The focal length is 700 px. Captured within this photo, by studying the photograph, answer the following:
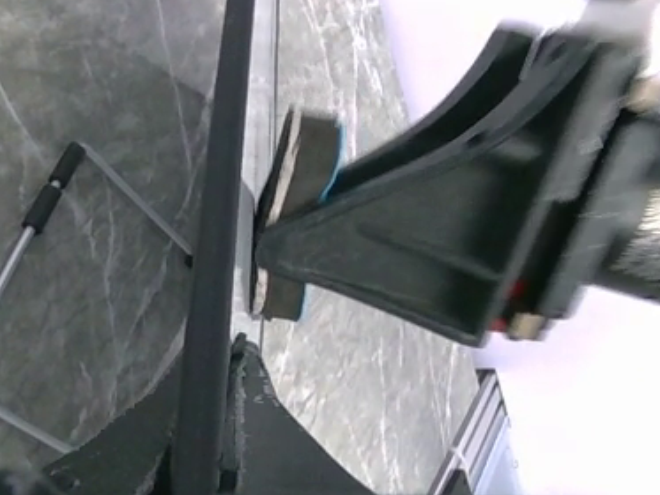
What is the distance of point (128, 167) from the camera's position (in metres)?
0.409

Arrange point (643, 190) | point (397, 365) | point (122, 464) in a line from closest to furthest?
point (122, 464), point (643, 190), point (397, 365)

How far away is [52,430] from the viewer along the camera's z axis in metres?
0.336

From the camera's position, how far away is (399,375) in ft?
2.286

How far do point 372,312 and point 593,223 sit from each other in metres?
0.455

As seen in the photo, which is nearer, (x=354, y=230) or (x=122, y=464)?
(x=122, y=464)

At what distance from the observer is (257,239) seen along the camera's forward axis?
0.752 ft

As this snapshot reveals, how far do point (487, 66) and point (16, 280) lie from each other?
0.239 m

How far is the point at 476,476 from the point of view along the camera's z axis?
843 mm

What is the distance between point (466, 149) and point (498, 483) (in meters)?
0.785

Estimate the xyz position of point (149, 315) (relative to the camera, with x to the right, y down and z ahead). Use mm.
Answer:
(-109, 41, 408)

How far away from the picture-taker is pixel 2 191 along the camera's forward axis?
1.081ft

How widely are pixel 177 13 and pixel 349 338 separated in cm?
30.8

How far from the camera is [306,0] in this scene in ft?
2.075

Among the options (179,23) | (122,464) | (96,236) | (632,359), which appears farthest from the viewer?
(632,359)

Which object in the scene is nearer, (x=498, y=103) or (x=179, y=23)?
(x=498, y=103)

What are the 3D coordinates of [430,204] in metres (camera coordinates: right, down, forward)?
(0.031, -0.013, 0.221)

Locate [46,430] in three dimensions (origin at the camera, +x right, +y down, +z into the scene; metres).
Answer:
(-0.144, 0.093, 0.334)

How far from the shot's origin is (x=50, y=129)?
0.360 m

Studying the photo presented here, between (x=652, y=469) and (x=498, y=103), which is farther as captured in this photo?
(x=652, y=469)

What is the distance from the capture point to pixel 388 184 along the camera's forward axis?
21.9 cm

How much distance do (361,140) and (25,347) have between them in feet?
1.425

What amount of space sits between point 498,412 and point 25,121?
757 millimetres
